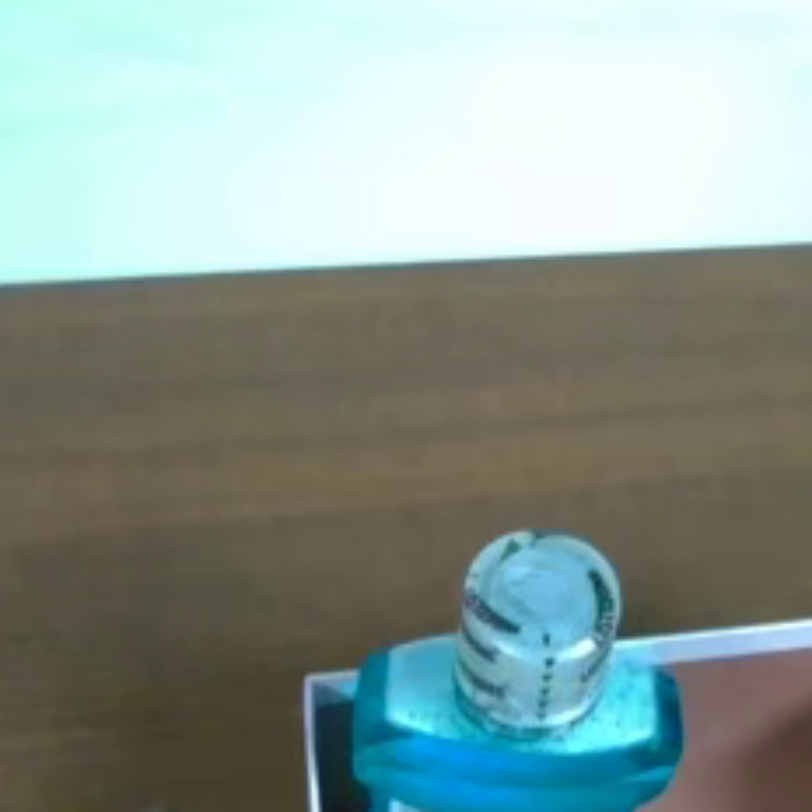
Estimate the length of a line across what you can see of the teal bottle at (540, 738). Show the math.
Actual size ≈ 7.5 cm
Edges: (355, 738), (680, 738)
Apparent size = 680 − 355 = 325 px
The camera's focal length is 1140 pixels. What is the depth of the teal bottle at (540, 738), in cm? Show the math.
Depth = focal length × actual size / apparent size = 1140 × 7.5 / 325 = 26.3 cm
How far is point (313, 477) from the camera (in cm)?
46.6
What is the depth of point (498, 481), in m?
0.48
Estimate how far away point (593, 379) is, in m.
0.53
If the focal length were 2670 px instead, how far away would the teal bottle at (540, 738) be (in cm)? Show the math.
Depth = focal length × actual size / apparent size = 2670 × 7.5 / 325 = 61.6 cm
